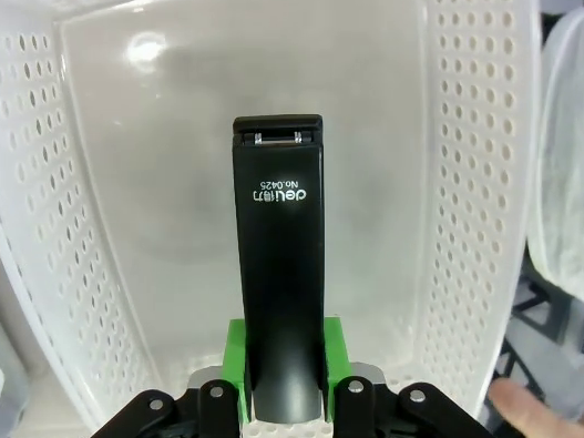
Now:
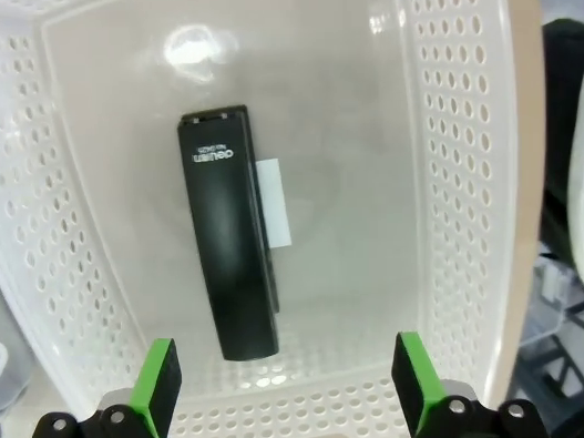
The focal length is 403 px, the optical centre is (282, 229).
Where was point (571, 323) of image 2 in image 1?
[517, 319]
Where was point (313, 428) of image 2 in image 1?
[318, 435]
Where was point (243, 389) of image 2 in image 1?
hidden
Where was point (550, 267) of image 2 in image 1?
hidden
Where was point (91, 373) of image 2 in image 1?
[115, 397]
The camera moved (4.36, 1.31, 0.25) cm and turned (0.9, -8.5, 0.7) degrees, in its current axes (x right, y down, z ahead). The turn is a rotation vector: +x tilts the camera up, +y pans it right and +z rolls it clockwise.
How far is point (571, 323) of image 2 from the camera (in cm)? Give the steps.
Same point in image 1: (517, 319)
Lens distortion: too large to triangulate
Depth by eye ≈ 132.5 cm
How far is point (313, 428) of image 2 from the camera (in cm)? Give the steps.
Same point in image 1: (318, 435)
Lens distortion: too large to triangulate
Depth by eye ≈ 23.5 cm
